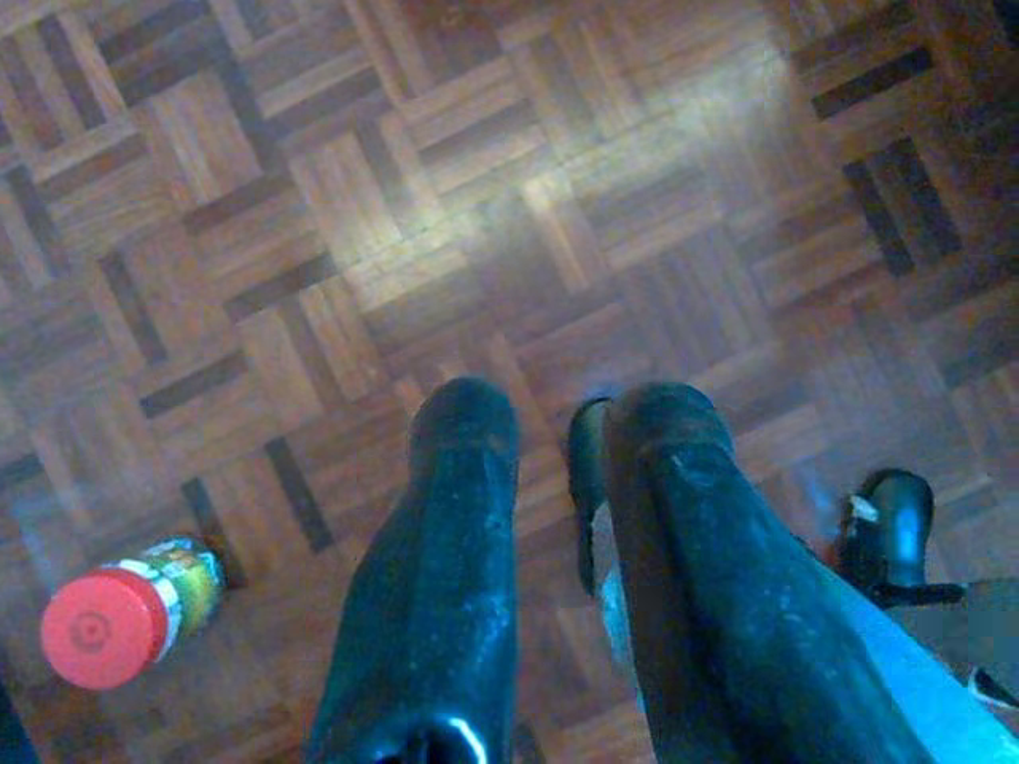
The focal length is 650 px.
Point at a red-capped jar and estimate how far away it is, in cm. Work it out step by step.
Position in the image: (128, 611)
Edge pixels: (111, 562), (160, 660)
Apparent size = sqrt((160 - 111)^2 + (660 - 562)^2) = 110 px
True size: about 9.8 cm
Distance from the camera = focal length * true size / apparent size = 650 * 9.8 / 110 = 57.9 cm
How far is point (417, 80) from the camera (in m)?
0.667
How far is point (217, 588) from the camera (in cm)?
65.9
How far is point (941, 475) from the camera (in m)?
0.648
